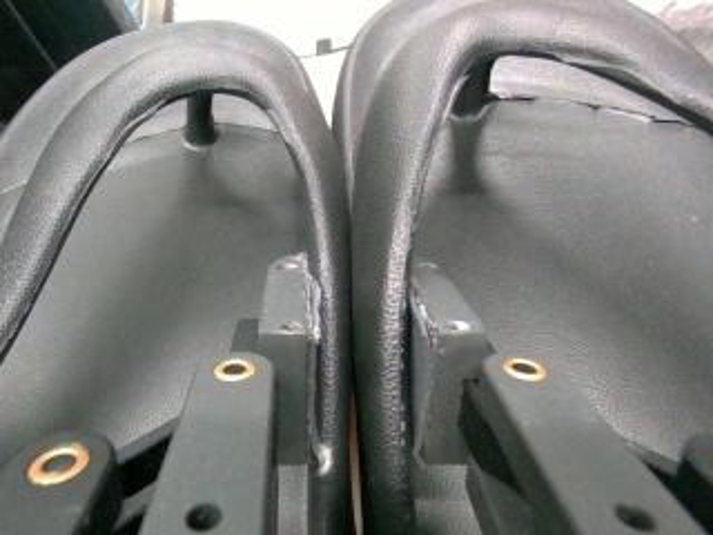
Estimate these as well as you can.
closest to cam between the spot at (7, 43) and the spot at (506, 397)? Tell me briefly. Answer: Should be the spot at (506, 397).
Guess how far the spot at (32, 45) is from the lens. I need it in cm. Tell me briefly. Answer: About 99.7 cm.
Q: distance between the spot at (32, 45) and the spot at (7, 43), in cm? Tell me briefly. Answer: It comes to 5.6 cm.
